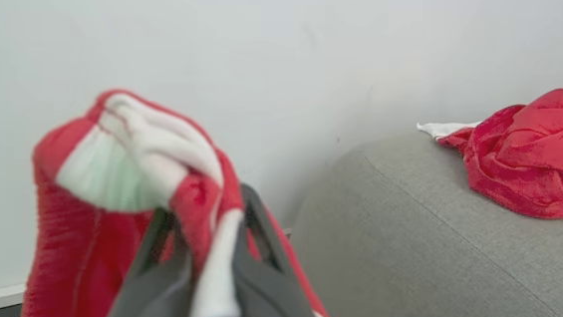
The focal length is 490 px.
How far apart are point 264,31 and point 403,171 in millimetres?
250

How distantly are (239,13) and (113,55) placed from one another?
6.58 inches

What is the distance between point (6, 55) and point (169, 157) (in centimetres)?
46.7

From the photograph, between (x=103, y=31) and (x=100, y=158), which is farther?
(x=103, y=31)

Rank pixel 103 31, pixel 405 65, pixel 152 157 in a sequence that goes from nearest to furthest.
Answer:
pixel 152 157, pixel 103 31, pixel 405 65

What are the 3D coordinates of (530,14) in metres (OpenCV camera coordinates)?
(0.448, -0.263, 0.963)

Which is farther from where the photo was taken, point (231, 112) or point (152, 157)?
point (231, 112)

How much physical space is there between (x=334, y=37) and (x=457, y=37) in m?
0.28

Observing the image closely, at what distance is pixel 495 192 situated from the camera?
1.923ft

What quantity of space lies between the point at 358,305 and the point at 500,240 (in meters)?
0.19

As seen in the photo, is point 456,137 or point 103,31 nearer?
point 103,31

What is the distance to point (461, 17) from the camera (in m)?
0.86

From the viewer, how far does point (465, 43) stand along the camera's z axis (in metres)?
0.90

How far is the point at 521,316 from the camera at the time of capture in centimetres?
50.1

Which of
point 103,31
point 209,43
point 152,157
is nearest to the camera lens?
point 152,157

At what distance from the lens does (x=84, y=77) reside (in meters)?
0.52

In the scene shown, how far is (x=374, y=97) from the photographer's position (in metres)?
0.84

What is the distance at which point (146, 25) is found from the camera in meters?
0.54

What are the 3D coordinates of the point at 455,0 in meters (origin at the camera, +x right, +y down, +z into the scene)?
(0.272, -0.251, 0.824)

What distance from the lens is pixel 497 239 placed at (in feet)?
1.81

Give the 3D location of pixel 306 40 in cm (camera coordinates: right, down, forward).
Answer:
(3.3, -16.4, 69.0)

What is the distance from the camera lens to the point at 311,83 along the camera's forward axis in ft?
2.43

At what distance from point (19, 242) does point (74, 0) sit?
322 mm
